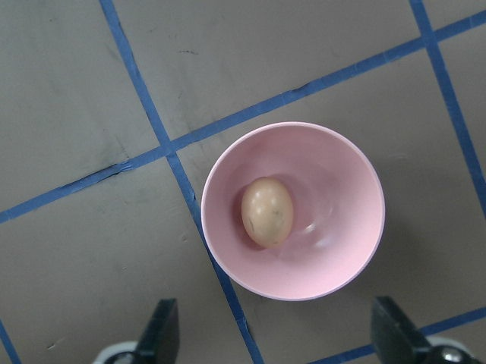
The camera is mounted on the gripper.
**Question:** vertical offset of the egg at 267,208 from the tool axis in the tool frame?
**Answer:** up: 25 mm

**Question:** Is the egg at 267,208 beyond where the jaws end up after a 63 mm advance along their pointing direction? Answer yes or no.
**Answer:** yes

